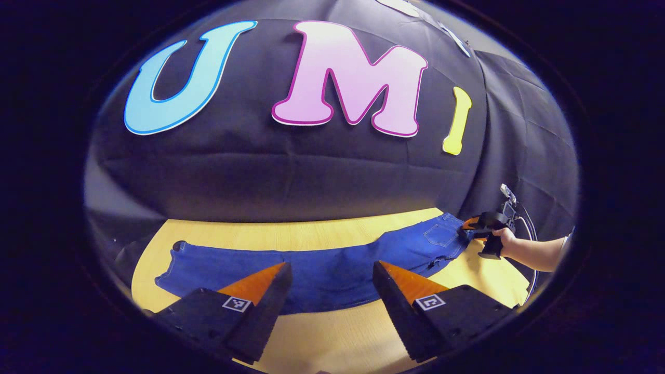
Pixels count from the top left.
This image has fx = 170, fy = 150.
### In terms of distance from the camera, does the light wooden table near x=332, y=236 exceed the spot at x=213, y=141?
yes

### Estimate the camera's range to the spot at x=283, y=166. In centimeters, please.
Estimated at 35.4 centimeters.

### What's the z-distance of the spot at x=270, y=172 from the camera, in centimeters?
Somewhere near 35.5 centimeters.

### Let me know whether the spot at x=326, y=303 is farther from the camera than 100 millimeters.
yes

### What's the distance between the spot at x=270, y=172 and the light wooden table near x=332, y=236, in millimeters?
Roughly 271 millimeters.

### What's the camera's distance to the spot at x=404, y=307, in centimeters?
6.6 centimeters from the camera.

